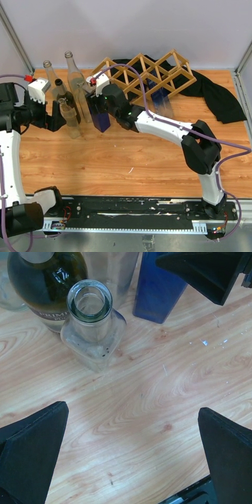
**Question:** Question for the scene: gripper goes 5.9 centimeters ahead in its facing direction — is the dark green bottle at [48, 279] still beyond it?
[A] Yes
[B] No
**Answer:** [A]

**Question:** Is the robot's tool lined up with the dark green bottle at [48, 279], allowing 3 centimeters of error?
[A] No
[B] Yes
**Answer:** [A]

